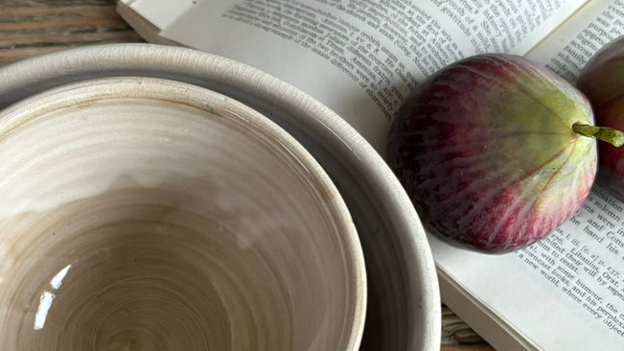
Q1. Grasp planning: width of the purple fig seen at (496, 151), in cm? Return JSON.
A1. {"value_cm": 5.5}

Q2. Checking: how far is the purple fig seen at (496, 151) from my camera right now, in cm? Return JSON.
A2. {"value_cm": 37.0}

